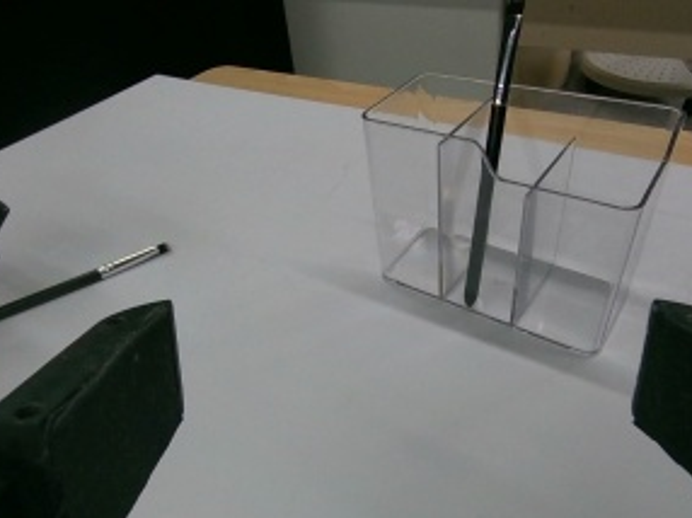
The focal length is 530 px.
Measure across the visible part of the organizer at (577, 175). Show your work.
Real size ≈ 12.7 cm
Edges: (366, 145), (642, 235)
Apparent size = √((642 − 366)² + (235 − 145)²) = 290 px
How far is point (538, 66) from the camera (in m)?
1.60
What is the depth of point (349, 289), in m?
0.31
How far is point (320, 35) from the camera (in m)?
1.67
